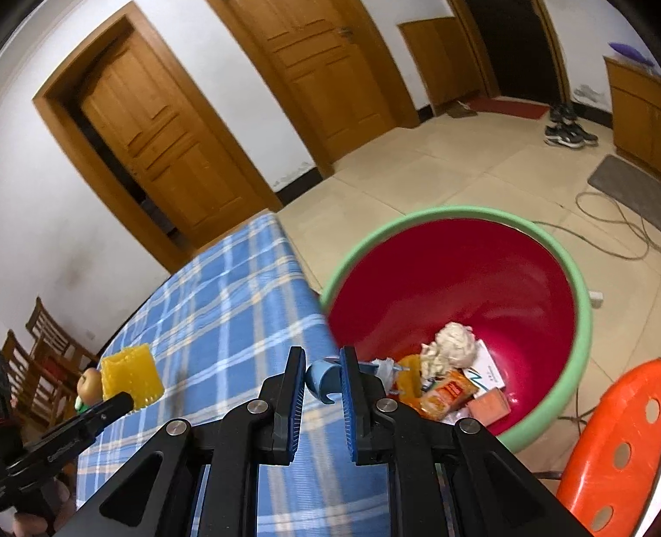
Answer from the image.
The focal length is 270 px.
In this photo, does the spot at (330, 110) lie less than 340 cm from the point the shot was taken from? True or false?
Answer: true
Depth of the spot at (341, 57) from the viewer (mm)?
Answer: 1619
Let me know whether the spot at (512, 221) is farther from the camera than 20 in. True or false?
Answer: false
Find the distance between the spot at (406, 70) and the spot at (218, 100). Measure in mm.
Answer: 1427
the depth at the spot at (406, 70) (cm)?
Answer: 164.3
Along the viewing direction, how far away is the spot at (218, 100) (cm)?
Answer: 133.4
